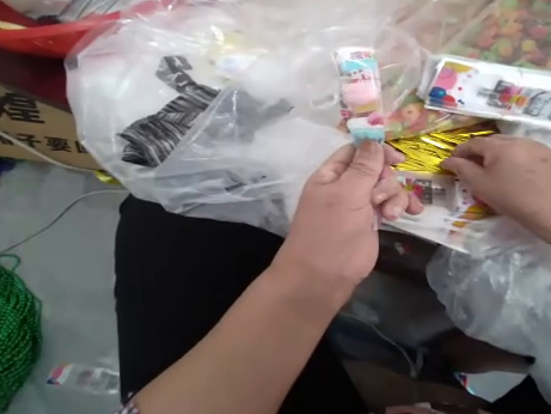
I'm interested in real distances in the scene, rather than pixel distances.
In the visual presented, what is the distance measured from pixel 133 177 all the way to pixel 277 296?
0.173 m

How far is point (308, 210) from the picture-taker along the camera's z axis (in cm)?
23.4

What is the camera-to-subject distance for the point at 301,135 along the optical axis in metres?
0.286

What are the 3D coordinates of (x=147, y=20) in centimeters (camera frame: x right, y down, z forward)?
(-11.2, -21.5, 31.2)

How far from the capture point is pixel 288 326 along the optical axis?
247 millimetres

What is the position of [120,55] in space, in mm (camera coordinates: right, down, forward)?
(-120, -157, 290)

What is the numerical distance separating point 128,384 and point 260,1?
42.5 cm

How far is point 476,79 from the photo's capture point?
289mm

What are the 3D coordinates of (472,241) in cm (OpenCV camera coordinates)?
(16.5, 3.9, 30.4)

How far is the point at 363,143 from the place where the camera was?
23.9 centimetres

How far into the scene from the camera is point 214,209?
28.6 centimetres

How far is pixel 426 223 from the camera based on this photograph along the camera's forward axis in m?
0.319

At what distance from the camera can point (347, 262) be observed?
235 millimetres

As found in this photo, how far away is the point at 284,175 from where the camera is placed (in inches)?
11.64
